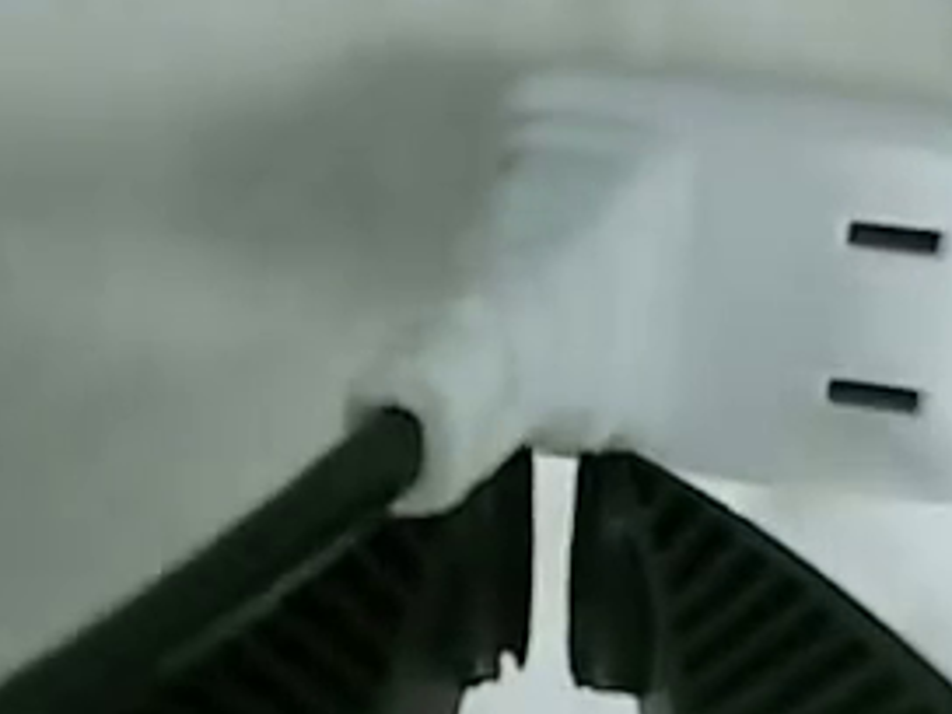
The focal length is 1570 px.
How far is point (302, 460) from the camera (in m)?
0.140
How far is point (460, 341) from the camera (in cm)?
11.7
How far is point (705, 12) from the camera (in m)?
0.132
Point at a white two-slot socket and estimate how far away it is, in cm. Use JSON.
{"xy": [838, 306], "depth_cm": 12.9}
